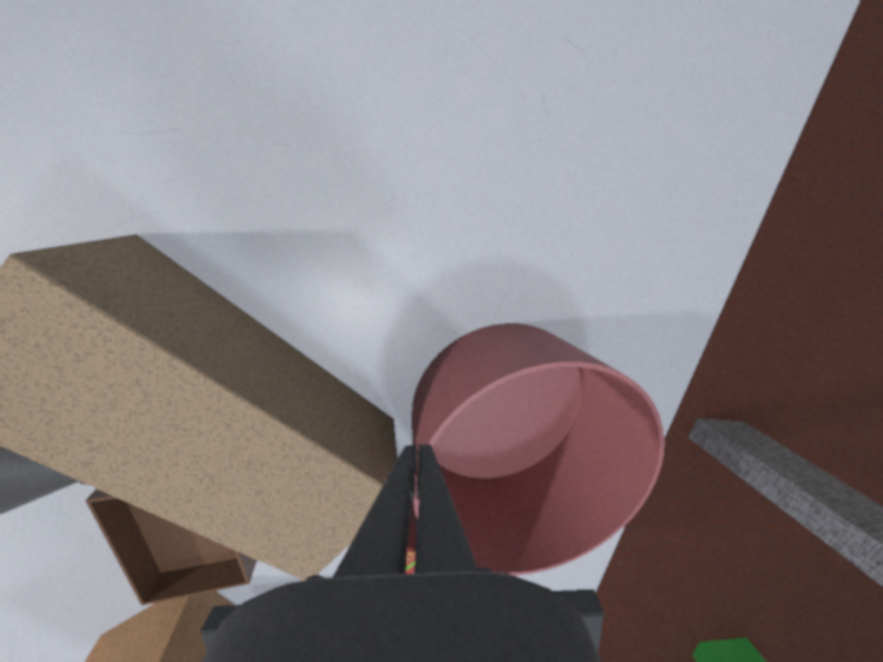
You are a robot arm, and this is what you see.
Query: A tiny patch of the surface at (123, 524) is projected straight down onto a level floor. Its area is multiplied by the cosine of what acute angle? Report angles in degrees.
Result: 90 degrees
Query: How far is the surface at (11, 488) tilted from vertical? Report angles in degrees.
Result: 54 degrees
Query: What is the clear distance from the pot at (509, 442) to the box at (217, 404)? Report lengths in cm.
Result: 0.6 centimeters
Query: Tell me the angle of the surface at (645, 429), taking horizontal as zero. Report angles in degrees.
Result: 86 degrees
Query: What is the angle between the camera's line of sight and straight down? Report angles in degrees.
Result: 23 degrees
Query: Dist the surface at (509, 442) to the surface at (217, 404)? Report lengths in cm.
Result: 19.3 centimeters
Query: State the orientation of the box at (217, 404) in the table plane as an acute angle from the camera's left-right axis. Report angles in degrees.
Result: 45 degrees
